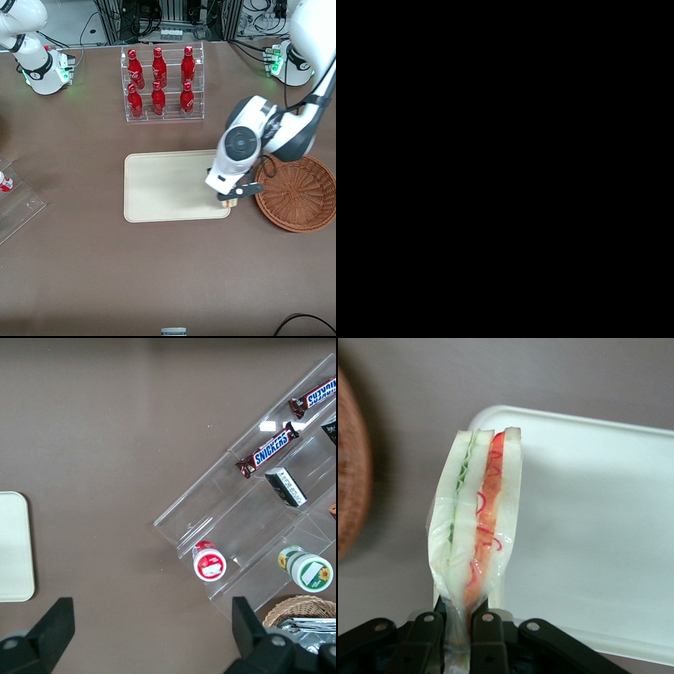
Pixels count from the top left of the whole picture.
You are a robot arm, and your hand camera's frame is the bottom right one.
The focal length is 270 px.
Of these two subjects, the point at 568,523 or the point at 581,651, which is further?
the point at 568,523

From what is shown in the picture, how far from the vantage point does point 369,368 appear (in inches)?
10.23

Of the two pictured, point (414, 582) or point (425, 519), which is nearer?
point (425, 519)

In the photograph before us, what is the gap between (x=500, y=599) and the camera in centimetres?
14.0

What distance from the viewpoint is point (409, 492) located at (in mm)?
298

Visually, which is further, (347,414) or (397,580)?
(397,580)

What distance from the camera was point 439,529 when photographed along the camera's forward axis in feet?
0.468

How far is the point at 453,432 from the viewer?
0.908ft

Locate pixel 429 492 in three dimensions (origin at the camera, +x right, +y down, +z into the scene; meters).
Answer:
(-0.085, -0.015, 0.297)

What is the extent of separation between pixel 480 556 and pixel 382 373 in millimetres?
229

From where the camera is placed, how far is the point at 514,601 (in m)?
0.335

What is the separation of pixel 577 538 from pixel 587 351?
0.602 feet

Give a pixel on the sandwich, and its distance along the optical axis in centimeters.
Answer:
(474, 527), 14.3 centimeters

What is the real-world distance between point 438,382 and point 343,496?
16.1cm

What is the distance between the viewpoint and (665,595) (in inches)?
12.65

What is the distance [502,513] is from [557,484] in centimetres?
15.1

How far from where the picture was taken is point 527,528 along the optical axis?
305 millimetres

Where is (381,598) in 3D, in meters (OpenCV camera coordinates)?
(-0.165, 0.123, 0.347)
